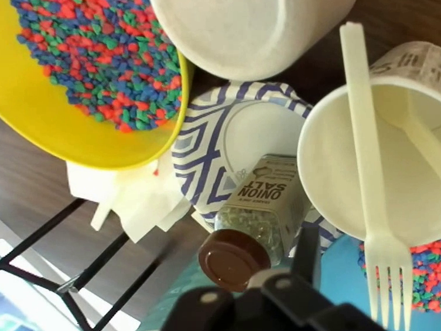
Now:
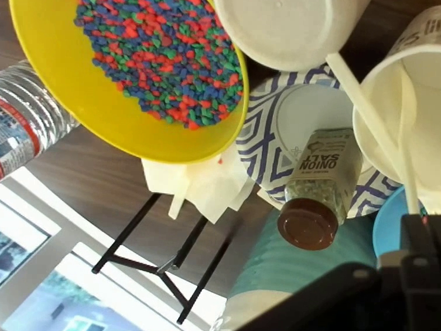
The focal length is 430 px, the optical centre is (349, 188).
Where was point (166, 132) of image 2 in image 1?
[93, 131]
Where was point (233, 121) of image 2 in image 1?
[169, 129]
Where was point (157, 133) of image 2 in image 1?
[82, 131]
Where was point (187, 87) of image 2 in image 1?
[124, 84]
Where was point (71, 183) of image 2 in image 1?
out of view
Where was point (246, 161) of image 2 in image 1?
[182, 177]
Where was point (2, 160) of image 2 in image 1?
out of view
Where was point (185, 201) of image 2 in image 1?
[111, 212]
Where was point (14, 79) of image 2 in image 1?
out of view
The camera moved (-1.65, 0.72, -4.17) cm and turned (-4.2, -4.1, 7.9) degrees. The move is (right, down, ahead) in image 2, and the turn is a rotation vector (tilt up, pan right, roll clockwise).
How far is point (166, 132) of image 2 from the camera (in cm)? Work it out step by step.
Same point in image 1: (93, 131)
Lens distortion: small
With the camera's turn undone = (93, 131) rotated by (4.2, 4.1, -7.9) degrees = (124, 134)
Parallax in x = 124 - 166 = -42 px
Pixels from centre = 124 - 349 = -225 px
Depth = (focal length × move right - pixels from centre × move ahead) / parallax = (430 × (-1.65) - (-225) × (-4.17)) / (-42) = (-709.5 - 938.25) / (-42) = -1647.75 / (-42) = 39.2 cm
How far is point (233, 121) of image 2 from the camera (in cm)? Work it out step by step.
Same point in image 1: (169, 129)
Lens distortion: small
With the camera's turn undone = (169, 129) rotated by (4.2, 4.1, -7.9) degrees = (194, 122)
Parallax in x = 194 - 233 = -39 px
Pixels from centre = 194 - 349 = -155 px
Depth = (focal length × move right - pixels from centre × move ahead) / parallax = (430 × (-1.65) - (-155) × (-4.17)) / (-39) = (-709.5 - 646.35) / (-39) = -1355.85 / (-39) = 34.8 cm
